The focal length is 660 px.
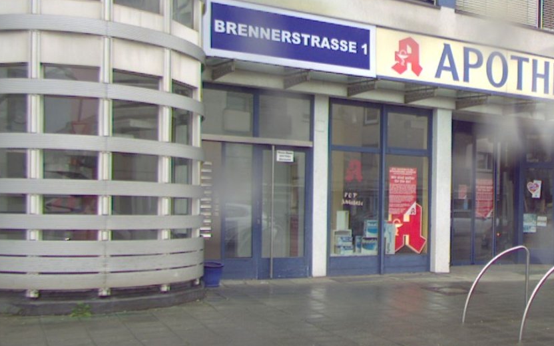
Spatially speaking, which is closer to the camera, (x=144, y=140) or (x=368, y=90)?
(x=144, y=140)

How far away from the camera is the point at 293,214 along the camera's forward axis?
41.8 ft

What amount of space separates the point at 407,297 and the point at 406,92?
417 centimetres

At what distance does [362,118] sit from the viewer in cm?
1430

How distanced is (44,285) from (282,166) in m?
5.85

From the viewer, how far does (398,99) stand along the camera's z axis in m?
11.8

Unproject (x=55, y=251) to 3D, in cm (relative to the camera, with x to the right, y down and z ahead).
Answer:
(-240, 85, 783)

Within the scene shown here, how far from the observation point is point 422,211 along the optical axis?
40.5 feet

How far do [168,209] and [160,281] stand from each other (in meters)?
0.84

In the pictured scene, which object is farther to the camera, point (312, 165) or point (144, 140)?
point (312, 165)

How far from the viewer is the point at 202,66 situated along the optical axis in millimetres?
9644

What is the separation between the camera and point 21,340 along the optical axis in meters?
6.61

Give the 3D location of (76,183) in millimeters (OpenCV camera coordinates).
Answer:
(-2178, 135, 7897)

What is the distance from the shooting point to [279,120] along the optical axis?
12.8 m

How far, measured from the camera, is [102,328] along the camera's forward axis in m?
7.71

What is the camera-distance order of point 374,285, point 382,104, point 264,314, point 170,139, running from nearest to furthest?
point 264,314 → point 170,139 → point 374,285 → point 382,104

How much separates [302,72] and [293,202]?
109 inches

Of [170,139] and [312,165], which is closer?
[170,139]

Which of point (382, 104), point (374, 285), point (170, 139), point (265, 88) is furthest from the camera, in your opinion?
point (382, 104)

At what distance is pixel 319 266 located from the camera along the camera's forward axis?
11.4m

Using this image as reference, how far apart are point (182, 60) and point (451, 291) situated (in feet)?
16.3

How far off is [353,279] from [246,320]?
371 cm

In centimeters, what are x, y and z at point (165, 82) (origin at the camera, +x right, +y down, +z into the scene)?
(-129, -104, 842)
